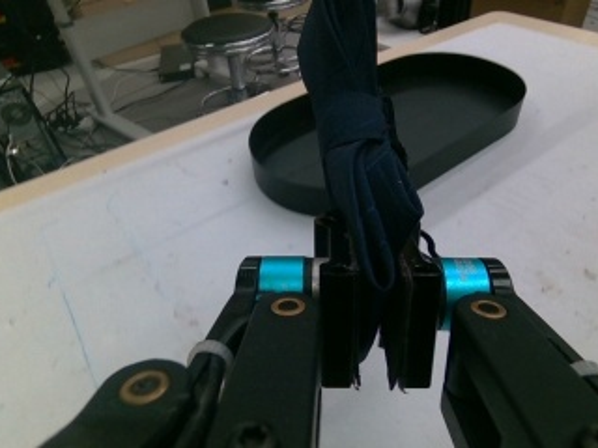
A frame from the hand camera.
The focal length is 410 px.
**camera distance: the spot at x=47, y=88 less than the spot at x=363, y=215? Write 1 for yes and 0 for no.**
0

**the camera and the spot at x=251, y=90 less than 4000 millimeters apart? Write 1 for yes and 0 for no.**
1

**Is the spot at x=141, y=70 in front of the spot at x=77, y=308, as seen from the camera? Write 1 for yes and 0 for no.**
0

**I'd like the distance from the camera to the spot at x=225, y=284.**
277 millimeters

**The spot at x=12, y=215 is less than 800 millimeters from camera, true? Write 1 for yes and 0 for no.**
1

